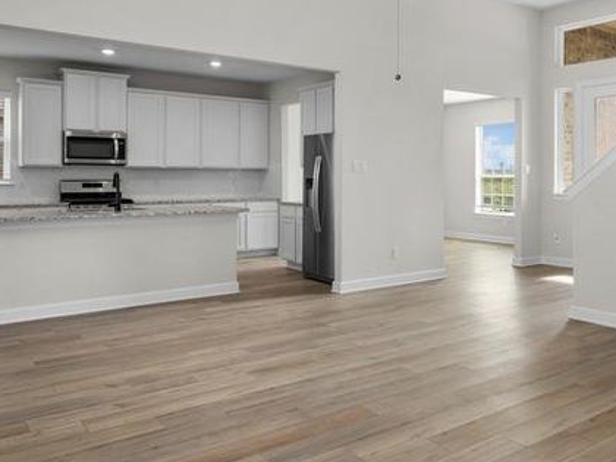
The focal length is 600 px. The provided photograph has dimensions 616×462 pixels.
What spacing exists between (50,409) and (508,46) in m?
6.53

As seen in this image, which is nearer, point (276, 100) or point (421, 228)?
point (421, 228)

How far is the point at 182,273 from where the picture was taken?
20.2ft

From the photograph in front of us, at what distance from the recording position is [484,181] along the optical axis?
35.4ft

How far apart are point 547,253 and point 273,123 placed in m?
4.54

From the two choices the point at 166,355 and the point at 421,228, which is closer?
the point at 166,355

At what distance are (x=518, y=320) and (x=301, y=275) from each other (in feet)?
10.6

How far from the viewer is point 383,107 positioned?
649cm

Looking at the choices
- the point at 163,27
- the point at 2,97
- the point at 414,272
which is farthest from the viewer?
the point at 2,97

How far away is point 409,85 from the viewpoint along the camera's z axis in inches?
262

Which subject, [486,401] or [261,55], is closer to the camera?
[486,401]

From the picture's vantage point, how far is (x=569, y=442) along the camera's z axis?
266cm

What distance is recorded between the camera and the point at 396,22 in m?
6.46

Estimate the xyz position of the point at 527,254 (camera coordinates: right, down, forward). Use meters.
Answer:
(2.97, 0.31, 7.84)

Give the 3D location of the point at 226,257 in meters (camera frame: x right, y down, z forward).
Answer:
(-0.79, 0.25, 6.40)

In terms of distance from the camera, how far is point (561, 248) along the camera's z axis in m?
7.75

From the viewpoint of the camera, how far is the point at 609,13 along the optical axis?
6884mm

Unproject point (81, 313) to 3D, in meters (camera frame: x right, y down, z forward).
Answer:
(-1.90, 0.68, 5.59)

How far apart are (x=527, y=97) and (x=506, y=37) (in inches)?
34.3

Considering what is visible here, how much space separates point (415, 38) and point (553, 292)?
3176 millimetres

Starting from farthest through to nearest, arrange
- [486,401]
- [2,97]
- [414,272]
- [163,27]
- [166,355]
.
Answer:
1. [2,97]
2. [414,272]
3. [163,27]
4. [166,355]
5. [486,401]

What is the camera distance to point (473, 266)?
7876 millimetres

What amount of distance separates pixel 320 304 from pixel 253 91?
4.88 m
